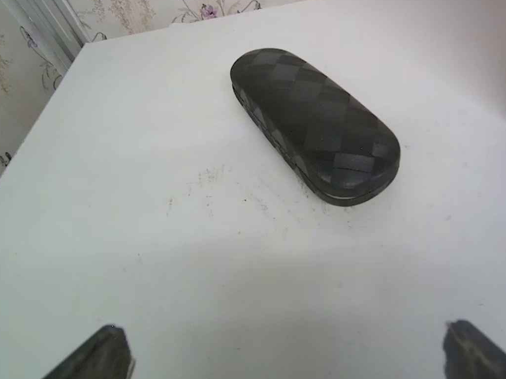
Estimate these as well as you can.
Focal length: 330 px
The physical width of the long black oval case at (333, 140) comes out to 0.06 m.
